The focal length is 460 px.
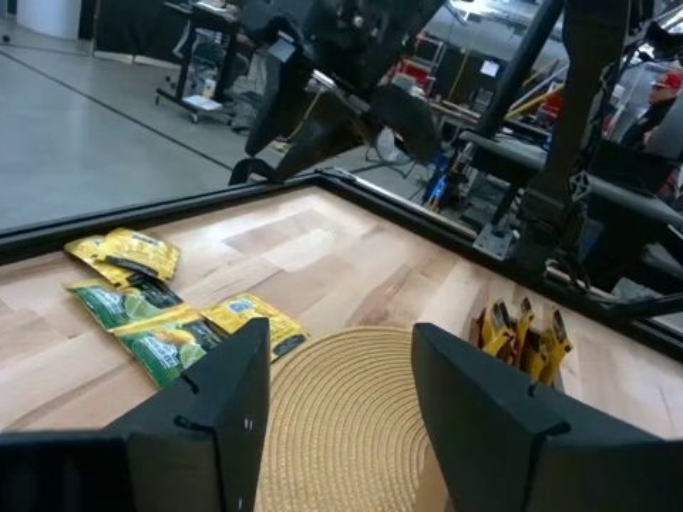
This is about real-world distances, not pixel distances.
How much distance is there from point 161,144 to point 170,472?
111.84 inches

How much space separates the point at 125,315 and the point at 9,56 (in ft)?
12.611

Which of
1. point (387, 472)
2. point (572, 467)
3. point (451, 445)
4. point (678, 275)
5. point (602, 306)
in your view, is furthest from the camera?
point (678, 275)

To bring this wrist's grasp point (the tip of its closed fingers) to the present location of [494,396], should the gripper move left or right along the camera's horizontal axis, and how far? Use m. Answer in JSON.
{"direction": "right", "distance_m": 0.022}

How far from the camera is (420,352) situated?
4.02 inches

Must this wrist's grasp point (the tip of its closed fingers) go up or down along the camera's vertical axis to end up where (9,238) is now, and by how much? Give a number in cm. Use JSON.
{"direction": "up", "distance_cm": 3.3}

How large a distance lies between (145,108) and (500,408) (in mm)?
3364

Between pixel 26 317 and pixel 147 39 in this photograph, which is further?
pixel 147 39

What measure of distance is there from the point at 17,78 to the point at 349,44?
3.382 meters

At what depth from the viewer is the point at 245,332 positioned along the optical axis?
0.097 meters

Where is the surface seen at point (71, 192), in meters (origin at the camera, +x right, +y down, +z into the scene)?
(-1.169, -0.275, 1.906)

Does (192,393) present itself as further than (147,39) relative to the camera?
No

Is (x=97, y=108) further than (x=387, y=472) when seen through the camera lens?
Yes

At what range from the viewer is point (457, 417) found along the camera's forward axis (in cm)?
8.4

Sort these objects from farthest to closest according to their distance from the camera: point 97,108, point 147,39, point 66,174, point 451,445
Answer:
1. point 147,39
2. point 97,108
3. point 66,174
4. point 451,445

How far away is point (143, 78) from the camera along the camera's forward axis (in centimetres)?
352.9

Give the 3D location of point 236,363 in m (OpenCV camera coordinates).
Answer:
(-0.018, 0.019, 0.080)

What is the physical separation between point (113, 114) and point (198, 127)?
0.529 m

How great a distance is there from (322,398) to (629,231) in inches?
33.09

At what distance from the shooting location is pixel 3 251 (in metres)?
0.300

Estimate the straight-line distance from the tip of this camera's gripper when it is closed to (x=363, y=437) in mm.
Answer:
170

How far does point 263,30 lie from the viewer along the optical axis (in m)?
0.310

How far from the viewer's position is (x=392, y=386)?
30.0 centimetres

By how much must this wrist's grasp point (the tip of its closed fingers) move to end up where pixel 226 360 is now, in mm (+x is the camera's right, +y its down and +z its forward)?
(-22, -1, -29)

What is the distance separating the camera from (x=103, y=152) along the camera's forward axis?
230.5cm

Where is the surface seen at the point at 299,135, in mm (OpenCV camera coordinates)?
(-31, -87, 335)

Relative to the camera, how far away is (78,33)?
3.828 metres
